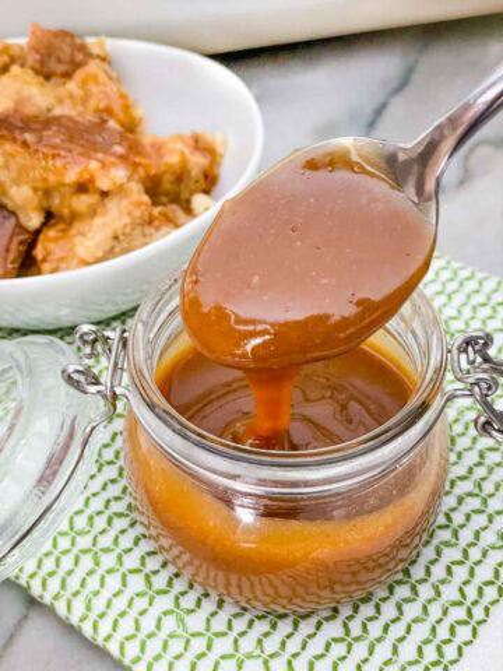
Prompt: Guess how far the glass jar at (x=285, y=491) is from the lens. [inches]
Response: 13.6

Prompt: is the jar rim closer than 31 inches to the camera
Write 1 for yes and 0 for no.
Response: 1

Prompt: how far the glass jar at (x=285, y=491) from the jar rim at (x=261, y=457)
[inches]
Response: 0.4

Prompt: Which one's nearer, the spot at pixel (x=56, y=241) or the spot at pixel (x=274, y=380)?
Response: spot at pixel (x=274, y=380)

